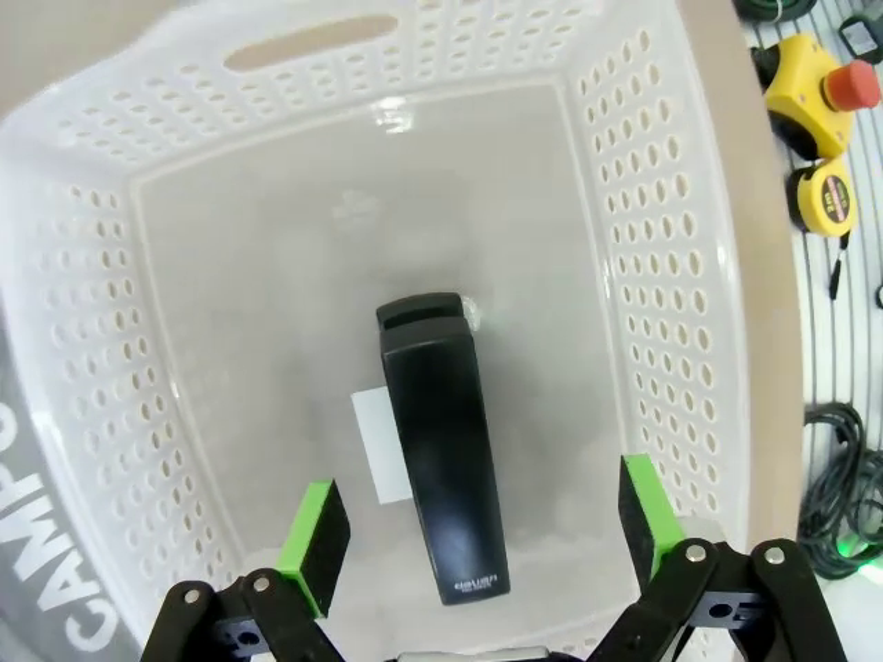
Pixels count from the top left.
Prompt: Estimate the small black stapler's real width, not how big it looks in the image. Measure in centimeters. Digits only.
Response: 2.8

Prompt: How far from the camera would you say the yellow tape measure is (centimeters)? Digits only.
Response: 30.3

